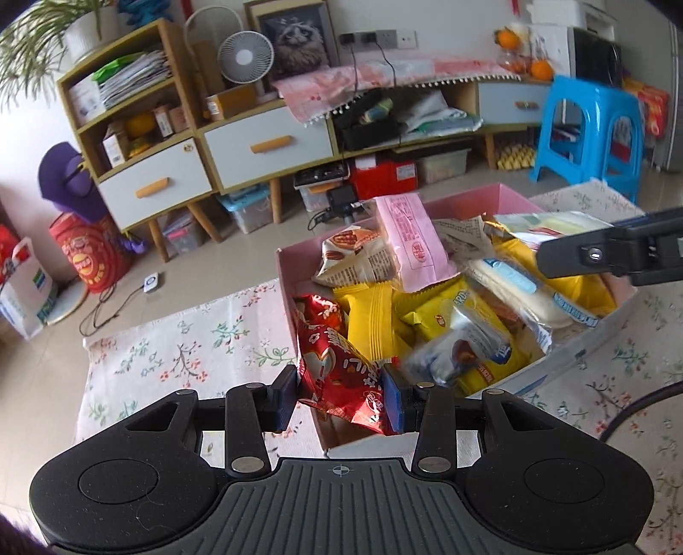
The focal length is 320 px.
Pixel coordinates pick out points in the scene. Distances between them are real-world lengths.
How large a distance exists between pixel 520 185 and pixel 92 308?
66.79 inches

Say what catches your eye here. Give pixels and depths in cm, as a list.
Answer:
- pink packet [410, 238]: 21.4 cm
- blue stool [589, 132]: 68.3 cm
- red snack packet [342, 376]: 12.8 cm
- pink box [478, 200]: 30.6 cm

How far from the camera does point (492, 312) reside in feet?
0.656

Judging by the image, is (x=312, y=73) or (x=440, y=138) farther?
(x=440, y=138)

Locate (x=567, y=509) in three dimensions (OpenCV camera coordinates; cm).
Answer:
(4.2, 4.0, 3.8)

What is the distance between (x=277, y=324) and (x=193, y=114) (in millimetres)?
827

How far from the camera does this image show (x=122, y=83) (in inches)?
23.27

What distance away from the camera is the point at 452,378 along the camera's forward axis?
15.9cm

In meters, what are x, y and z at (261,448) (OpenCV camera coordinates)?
(-0.019, 0.036, 0.066)

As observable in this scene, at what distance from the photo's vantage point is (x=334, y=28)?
85.8 centimetres

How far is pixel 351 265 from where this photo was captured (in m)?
0.246

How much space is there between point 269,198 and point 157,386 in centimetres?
88.8

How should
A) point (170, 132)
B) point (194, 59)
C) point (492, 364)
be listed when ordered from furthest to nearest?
point (170, 132) > point (194, 59) > point (492, 364)

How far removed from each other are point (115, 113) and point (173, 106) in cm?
21.3

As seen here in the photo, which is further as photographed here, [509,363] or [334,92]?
[334,92]

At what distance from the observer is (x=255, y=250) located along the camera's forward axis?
98.1 centimetres

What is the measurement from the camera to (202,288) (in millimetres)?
893

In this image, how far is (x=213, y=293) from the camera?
0.872 meters
